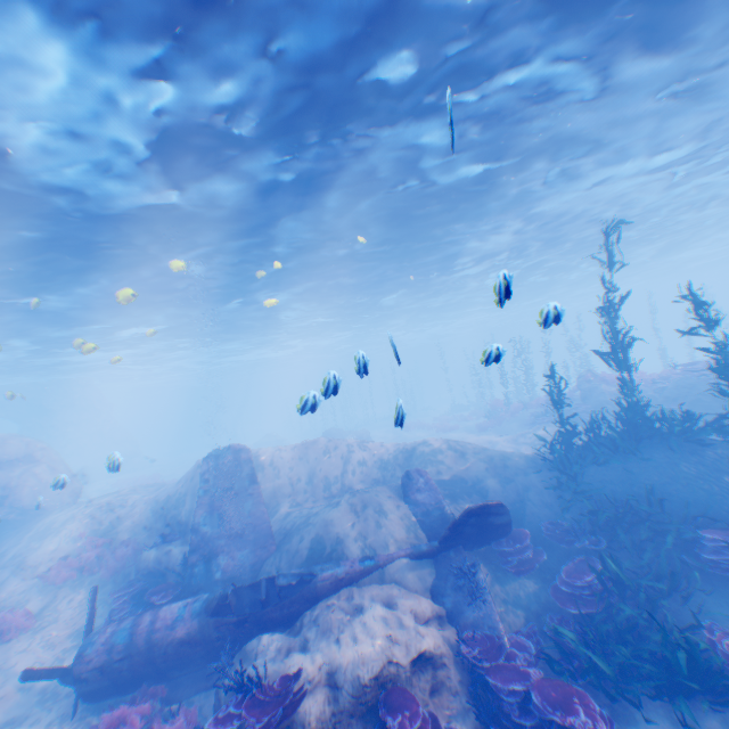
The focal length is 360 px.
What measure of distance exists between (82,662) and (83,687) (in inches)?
19.6

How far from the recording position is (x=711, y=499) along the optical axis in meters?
9.01

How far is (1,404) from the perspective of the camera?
40969 mm

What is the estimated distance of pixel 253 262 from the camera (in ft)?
63.4

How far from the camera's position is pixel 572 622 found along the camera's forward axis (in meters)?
7.88

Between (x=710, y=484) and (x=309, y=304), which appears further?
(x=309, y=304)

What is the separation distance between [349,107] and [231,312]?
21.4 m

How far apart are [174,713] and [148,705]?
73 centimetres

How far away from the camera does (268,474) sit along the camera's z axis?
1537 cm

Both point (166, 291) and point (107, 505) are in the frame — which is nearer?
point (107, 505)

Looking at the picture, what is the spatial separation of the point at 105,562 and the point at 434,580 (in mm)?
13292

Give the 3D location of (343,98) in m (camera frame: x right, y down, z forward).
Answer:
(-0.55, -6.93, 9.49)

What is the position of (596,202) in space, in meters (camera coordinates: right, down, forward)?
(12.61, -8.83, 19.83)

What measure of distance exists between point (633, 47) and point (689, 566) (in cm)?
1301

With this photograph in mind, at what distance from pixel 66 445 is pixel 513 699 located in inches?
2064

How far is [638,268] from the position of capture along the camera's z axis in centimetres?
4250

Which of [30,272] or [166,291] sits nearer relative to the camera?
[30,272]

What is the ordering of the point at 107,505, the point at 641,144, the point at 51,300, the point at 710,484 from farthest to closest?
the point at 51,300, the point at 107,505, the point at 641,144, the point at 710,484

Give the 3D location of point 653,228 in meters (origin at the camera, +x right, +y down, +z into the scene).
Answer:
(21.39, -10.08, 27.00)

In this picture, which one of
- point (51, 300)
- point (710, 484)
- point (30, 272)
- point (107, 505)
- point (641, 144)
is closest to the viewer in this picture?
point (710, 484)

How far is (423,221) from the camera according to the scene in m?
18.1

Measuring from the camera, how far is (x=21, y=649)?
10594mm

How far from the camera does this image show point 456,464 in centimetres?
1318
